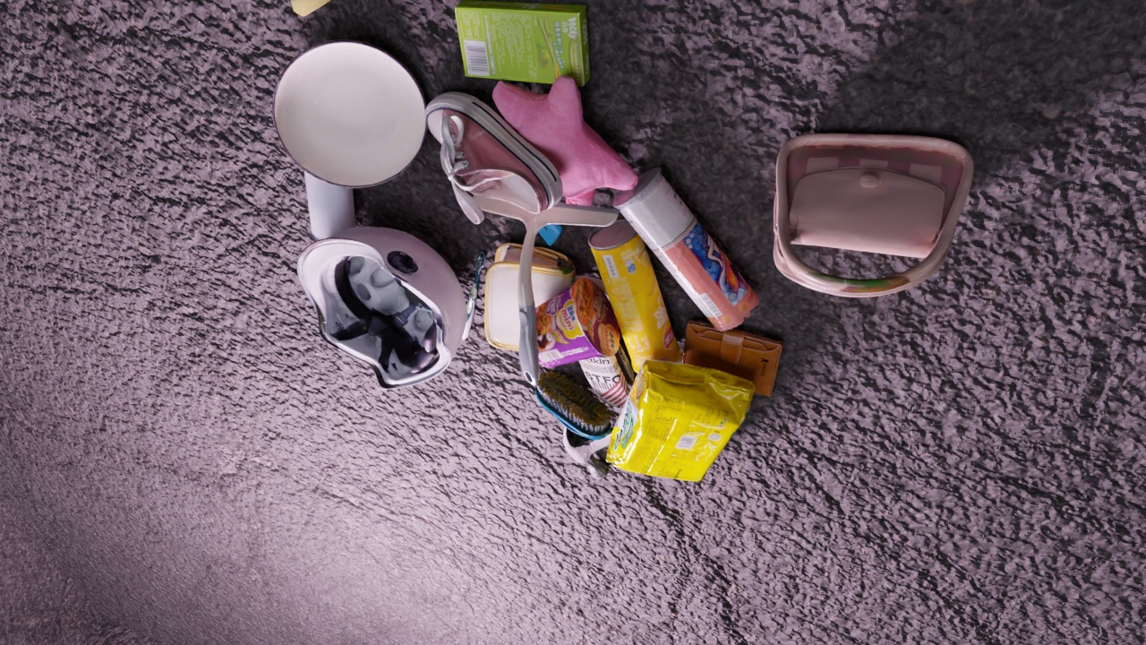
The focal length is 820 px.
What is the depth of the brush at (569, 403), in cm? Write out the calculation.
Edges: (538, 378), (610, 429)
Real size across the line of sight ≈ 13.7 cm
Apparent size = √((610 - 538)² + (429 - 378)²) = 88 px
Distance = focal length × real size / apparent size = 820 × 13.7 / 88 = 127.7 cm
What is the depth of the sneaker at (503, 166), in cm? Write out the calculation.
Edges: (427, 106), (561, 201)
Real size across the line of sight ≈ 19.9 cm
Apparent size = √((561 - 427)² + (201 - 106)²) = 164 px
Distance = focal length × real size / apparent size = 820 × 19.9 / 164 = 99.5 cm
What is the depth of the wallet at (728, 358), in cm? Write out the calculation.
Edges: (684, 343), (777, 371)
Real size across the line of sight ≈ 13.3 cm
Apparent size = √((777 - 684)² + (371 - 343)²) = 97 px
Distance = focal length × real size / apparent size = 820 × 13.3 / 97 = 112.4 cm
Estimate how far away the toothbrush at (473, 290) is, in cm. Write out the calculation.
Edges: (483, 250), (462, 338)
Real size across the line of sight ≈ 13.8 cm
Apparent size = √((483 - 462)² + (338 - 250)²) = 90 px
Distance = focal length × real size / apparent size = 820 × 13.8 / 90 = 125.7 cm
